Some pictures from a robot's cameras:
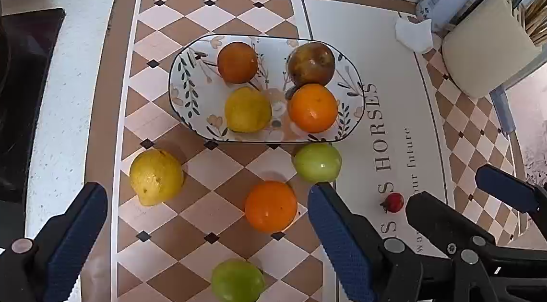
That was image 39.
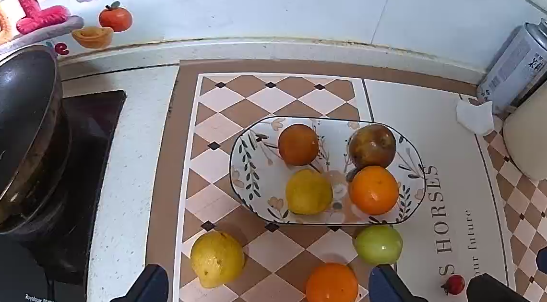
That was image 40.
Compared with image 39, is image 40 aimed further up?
yes

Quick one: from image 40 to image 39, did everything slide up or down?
up

